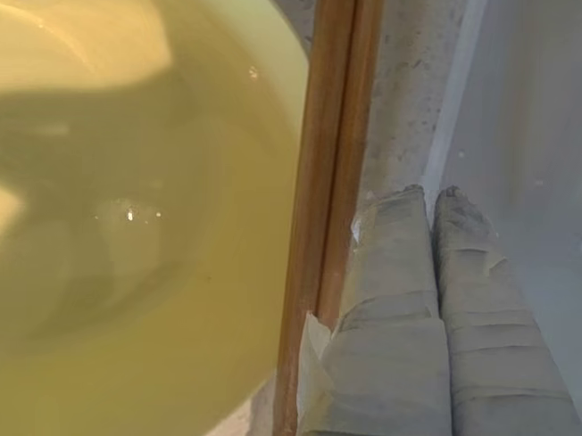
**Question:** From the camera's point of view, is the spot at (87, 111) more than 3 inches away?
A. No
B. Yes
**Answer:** B.

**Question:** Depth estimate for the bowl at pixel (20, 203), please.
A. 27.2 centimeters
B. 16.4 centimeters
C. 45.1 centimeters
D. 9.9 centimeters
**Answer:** B.

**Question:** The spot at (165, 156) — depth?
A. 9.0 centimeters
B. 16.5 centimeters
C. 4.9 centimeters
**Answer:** B.

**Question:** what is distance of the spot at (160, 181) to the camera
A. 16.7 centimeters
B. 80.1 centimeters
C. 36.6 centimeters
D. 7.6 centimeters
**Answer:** A.

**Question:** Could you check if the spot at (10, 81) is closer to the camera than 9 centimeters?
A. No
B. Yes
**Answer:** A.

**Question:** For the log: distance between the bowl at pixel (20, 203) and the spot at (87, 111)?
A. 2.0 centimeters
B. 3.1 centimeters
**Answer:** B.

